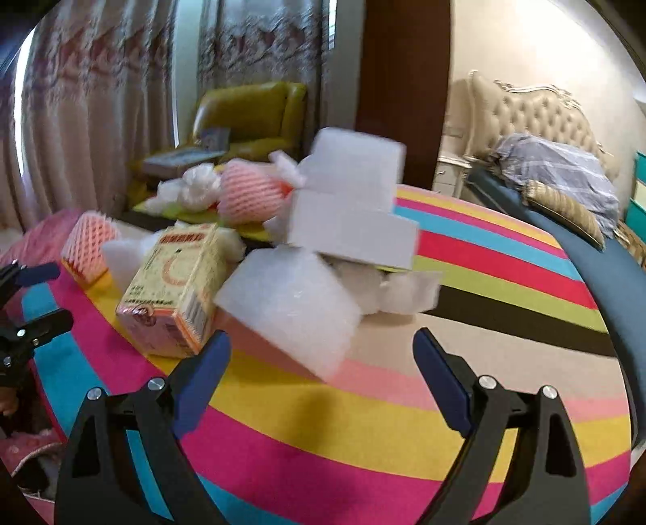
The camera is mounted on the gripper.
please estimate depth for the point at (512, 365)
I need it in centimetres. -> 14.4
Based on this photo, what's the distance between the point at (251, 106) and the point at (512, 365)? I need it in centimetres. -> 168.8
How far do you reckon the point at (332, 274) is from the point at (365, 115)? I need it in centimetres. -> 65.9
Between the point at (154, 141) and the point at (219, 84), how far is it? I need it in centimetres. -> 72.2
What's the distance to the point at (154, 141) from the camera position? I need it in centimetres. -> 124.9
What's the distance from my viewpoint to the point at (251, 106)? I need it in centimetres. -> 128.7
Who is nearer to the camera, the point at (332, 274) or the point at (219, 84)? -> point at (332, 274)
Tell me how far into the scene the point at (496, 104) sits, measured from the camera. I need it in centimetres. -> 118.2
